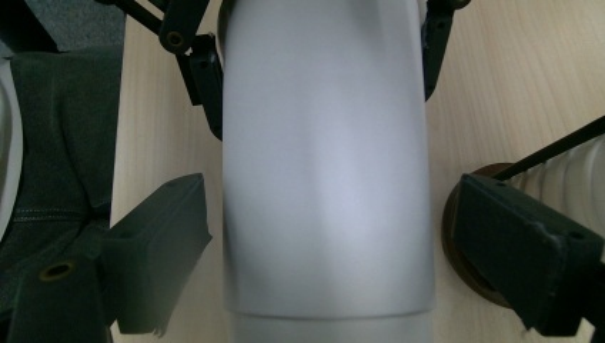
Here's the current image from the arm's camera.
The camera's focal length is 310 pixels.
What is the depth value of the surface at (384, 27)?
9.3 cm
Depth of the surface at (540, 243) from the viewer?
6.4 cm
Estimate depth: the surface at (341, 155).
8.4 cm
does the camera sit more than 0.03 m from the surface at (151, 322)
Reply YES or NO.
YES
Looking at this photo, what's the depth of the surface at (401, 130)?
9.1 cm
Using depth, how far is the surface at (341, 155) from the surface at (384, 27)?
4.3 cm
